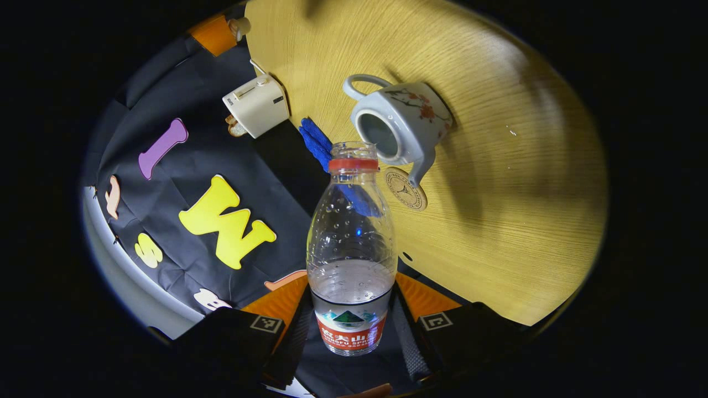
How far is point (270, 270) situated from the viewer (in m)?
0.617

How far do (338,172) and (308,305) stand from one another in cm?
10.1

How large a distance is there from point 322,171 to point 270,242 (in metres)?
0.363

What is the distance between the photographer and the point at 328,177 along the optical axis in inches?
25.51

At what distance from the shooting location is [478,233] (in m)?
0.197

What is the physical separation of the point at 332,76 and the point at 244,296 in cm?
94.6

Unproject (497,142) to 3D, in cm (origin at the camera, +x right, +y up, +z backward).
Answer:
(11.9, 5.5, -10.0)

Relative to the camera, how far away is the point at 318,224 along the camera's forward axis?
9.6 cm

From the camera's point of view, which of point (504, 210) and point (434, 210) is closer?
point (504, 210)

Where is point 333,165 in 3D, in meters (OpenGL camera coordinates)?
(-0.010, 0.023, -0.096)

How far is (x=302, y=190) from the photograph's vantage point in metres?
0.616

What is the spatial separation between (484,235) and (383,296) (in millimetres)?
185

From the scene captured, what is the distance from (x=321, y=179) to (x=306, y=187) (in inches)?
2.61

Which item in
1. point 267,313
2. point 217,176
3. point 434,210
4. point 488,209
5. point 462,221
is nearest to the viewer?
point 267,313

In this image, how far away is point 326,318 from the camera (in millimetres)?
92

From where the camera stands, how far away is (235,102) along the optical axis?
0.311 m

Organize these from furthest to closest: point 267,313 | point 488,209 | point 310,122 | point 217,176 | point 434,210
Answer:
point 217,176
point 310,122
point 434,210
point 488,209
point 267,313

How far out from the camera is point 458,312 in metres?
0.063

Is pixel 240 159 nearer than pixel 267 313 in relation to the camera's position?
No

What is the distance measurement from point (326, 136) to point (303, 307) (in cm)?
42.2

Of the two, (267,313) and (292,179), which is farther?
(292,179)

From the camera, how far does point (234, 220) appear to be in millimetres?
548

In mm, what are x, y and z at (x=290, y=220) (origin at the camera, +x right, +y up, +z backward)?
(-229, -75, -616)
